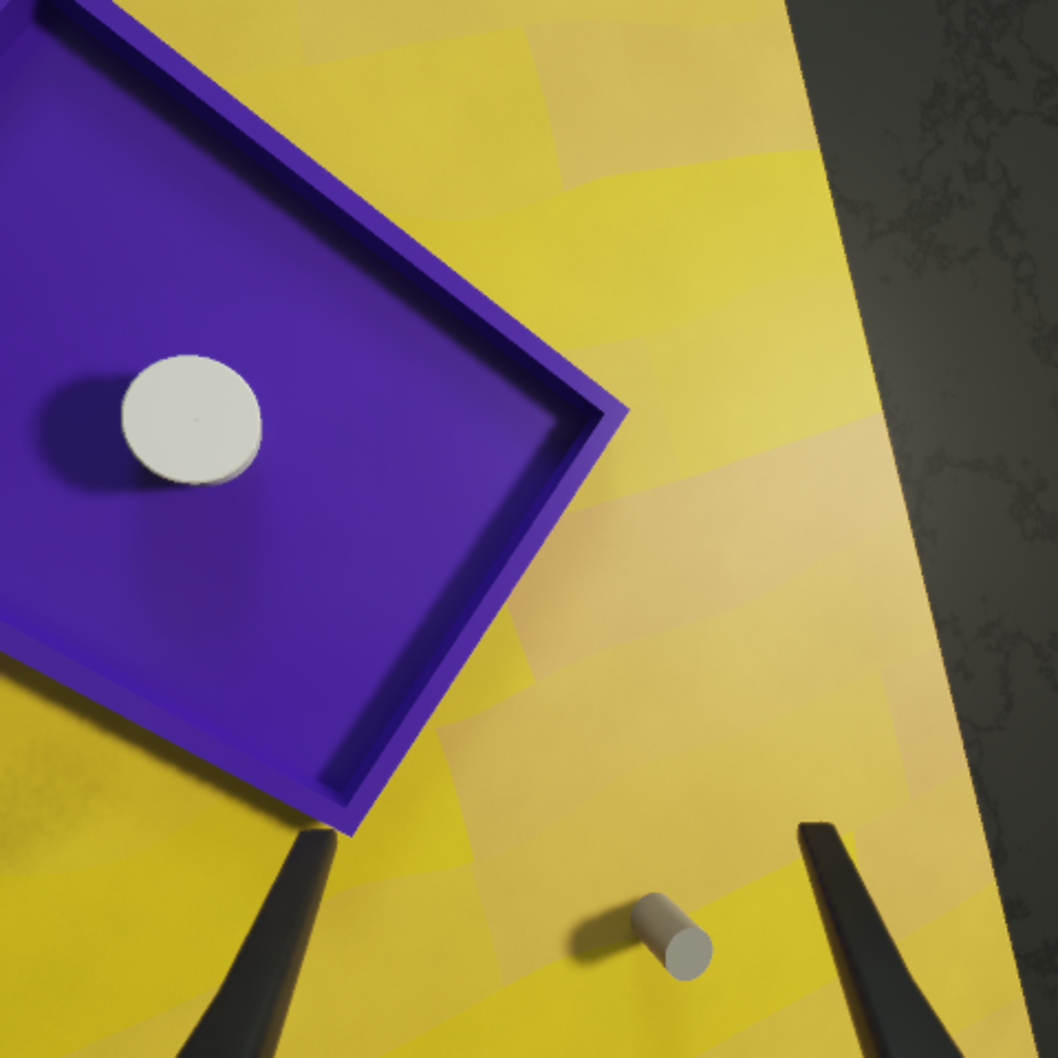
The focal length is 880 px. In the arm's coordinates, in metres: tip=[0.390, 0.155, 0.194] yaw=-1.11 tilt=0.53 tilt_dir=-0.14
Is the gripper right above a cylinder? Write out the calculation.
Cylinder: pixel (192, 422)
Spot straight below the gripper: (437, 694)
Gap right in the image ≈ -0.061 m
Gap up in the image ≈ 0.073 m
Image right, in the arm's axes = (cos(yaw), sin(yaw)) = (cos(-1.11), sin(-1.11)) = (0.445, -0.896)
Image up, in the arm's axes = (-sin(yaw), cos(yaw)) = (0.896, 0.445)
Move = gap right × image right + gap up × image up = -0.061 × (0.445, -0.896) + 0.073 × (0.896, 0.445) = (0.038, 0.087) m
Goal = tip + move = (0.390, 0.155) + (0.038, 0.087) = (0.428, 0.242) m
Length of the move = √(0.038² + 0.087²) = 0.095 m
Lined up (within 0.02 m)? 0.095 ≥ 0.02, so no
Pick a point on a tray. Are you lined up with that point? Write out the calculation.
Tray: pixel (267, 270)
Spot straight below the gripper: (437, 694)
Gap right in the image ≈ -0.043 m
Gap up in the image ≈ 0.117 m
Image right, in the arm's axes = (cos(yaw), sin(yaw)) = (cos(-1.11), sin(-1.11)) = (0.445, -0.896)
Image up, in the arm's axes = (-sin(yaw), cos(yaw)) = (0.896, 0.445)
Move = gap right × image right + gap up × image up = -0.043 × (0.445, -0.896) + 0.117 × (0.896, 0.445) = (0.086, 0.091) m
Goal = tip + move = (0.390, 0.155) + (0.086, 0.091) = (0.476, 0.246) m
Length of the move = √(0.086² + 0.091²) = 0.125 m
Lined up (within 0.02 m)? 0.125 ≥ 0.02, so no
